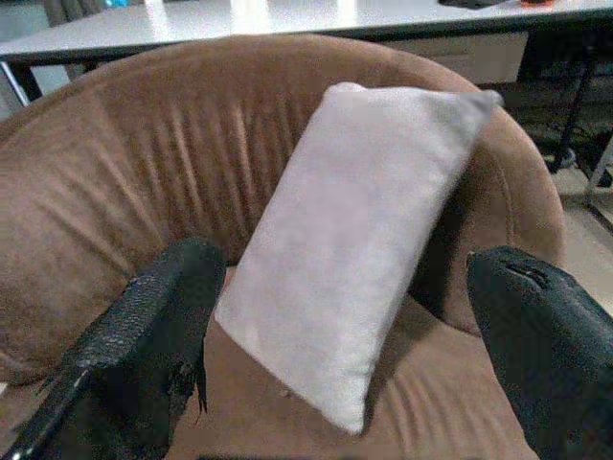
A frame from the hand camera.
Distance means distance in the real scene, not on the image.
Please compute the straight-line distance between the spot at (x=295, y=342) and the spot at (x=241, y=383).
9.4 cm

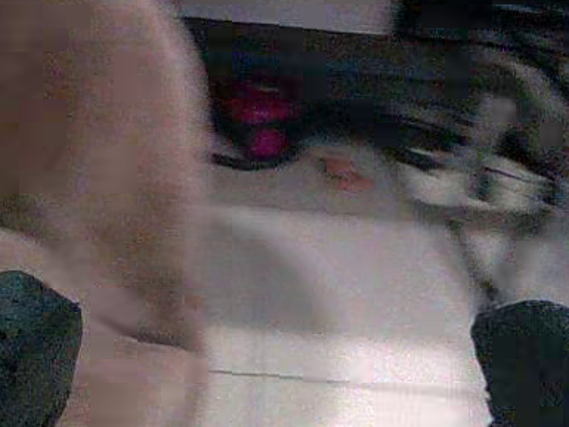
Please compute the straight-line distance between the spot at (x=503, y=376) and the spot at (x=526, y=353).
0.8 cm

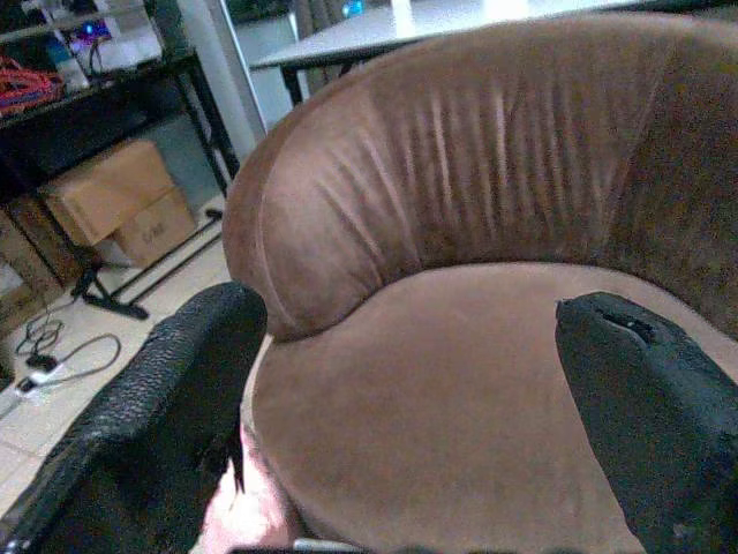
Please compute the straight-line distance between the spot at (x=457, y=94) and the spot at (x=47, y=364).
138.3 cm

